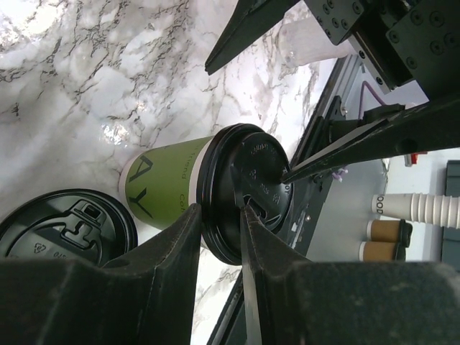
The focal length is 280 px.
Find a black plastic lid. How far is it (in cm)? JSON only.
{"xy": [248, 162], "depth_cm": 16.4}
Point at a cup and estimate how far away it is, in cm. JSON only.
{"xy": [232, 169], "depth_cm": 15.5}
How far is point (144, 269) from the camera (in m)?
0.069
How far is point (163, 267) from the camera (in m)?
0.071
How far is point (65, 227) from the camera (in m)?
0.190
